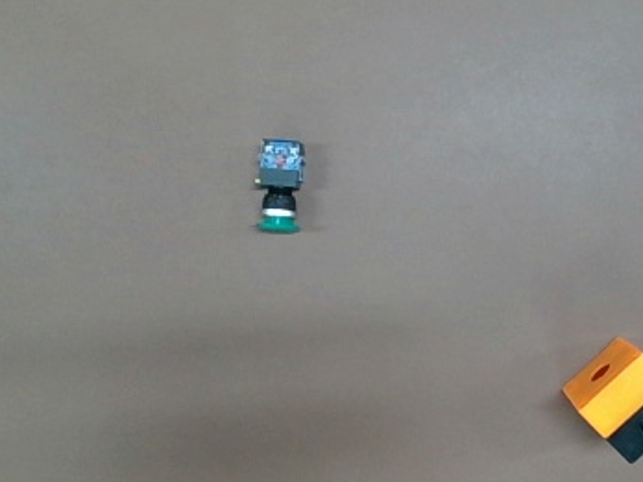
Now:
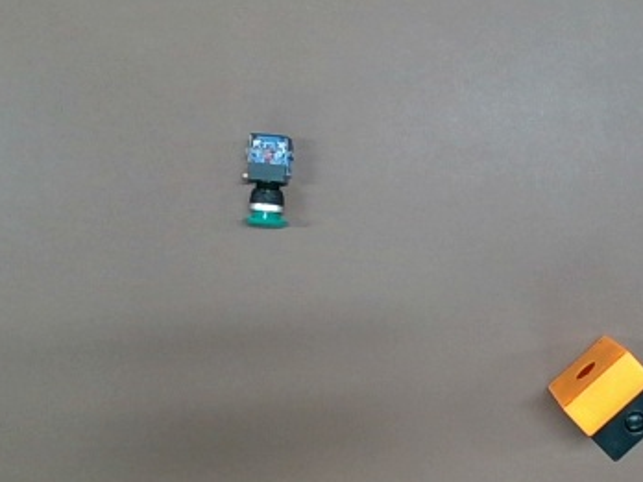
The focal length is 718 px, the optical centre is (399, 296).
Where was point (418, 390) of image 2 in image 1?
[432, 394]
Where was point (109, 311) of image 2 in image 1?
[124, 317]
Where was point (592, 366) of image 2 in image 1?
[606, 368]
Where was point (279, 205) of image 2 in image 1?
[292, 211]
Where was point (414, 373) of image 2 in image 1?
[428, 377]
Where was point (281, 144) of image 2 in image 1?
[293, 150]
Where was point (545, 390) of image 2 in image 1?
[560, 392]
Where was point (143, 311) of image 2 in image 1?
[157, 317]
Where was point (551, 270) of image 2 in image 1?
[564, 272]
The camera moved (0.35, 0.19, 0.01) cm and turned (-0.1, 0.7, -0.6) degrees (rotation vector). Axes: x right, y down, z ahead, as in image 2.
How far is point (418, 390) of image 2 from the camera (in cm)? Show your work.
Match in image 1: (432, 394)
Lens distortion: small
Without the rotation = (432, 394) rotated by (0.1, -0.7, 0.6) degrees = (422, 393)
Parallax in x = 422 − 418 = 4 px, too small to triangulate
Estimated depth ≈ 67.4 cm
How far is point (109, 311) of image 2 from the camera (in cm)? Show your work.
Match in image 1: (124, 317)
Lens distortion: small
Without the rotation = (124, 317) rotated by (0.1, -0.7, 0.6) degrees = (114, 313)
Parallax in x = 114 − 109 = 5 px, too small to triangulate
Estimated depth ≈ 67.1 cm
